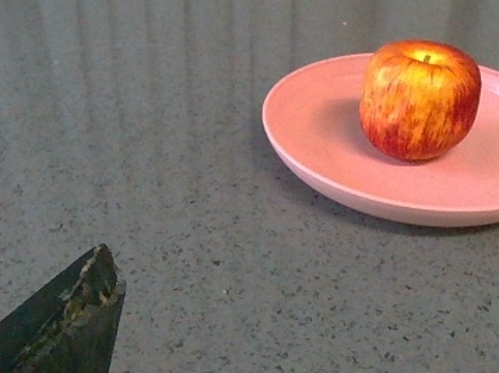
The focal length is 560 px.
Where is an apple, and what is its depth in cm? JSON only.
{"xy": [420, 102], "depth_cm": 30.3}
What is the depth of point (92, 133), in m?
0.377
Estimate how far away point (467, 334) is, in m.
0.233
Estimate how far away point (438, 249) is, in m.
0.279
